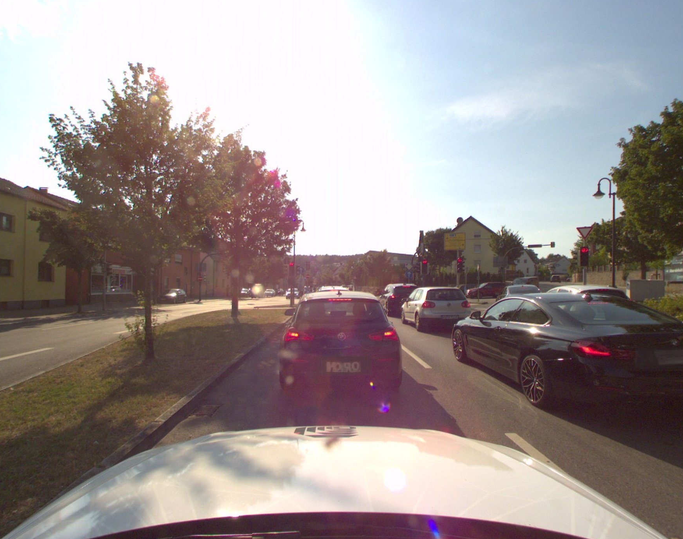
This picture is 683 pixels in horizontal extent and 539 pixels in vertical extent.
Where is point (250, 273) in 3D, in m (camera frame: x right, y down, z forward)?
(-18.93, 0.98, 75.95)

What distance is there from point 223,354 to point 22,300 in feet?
77.9

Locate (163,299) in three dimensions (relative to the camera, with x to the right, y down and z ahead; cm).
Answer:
(-1717, 288, 3513)

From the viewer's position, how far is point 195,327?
1302 centimetres

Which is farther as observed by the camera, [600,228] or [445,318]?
[600,228]

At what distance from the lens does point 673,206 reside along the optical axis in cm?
1296

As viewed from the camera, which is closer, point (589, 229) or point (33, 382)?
point (33, 382)

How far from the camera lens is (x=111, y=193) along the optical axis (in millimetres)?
6447

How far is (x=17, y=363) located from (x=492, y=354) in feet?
31.3

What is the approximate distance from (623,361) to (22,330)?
17680 mm

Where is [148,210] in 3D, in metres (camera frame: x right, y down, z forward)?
(-3.22, -0.95, 6.11)

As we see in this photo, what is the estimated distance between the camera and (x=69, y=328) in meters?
14.2

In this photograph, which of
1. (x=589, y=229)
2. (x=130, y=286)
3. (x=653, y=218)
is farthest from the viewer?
(x=130, y=286)

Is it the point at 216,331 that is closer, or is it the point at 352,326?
the point at 352,326

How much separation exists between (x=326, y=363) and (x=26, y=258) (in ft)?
89.9

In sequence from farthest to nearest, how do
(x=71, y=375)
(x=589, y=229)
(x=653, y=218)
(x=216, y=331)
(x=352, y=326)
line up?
(x=589, y=229) → (x=653, y=218) → (x=216, y=331) → (x=71, y=375) → (x=352, y=326)

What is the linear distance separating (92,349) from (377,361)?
7.86 metres

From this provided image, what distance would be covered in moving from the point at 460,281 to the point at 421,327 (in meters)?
45.9

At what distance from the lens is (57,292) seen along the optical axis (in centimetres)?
2604

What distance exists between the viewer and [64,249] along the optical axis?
22.5 m

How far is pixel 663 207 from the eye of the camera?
43.8 ft

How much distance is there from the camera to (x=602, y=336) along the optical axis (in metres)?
4.07

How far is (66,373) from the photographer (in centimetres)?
586
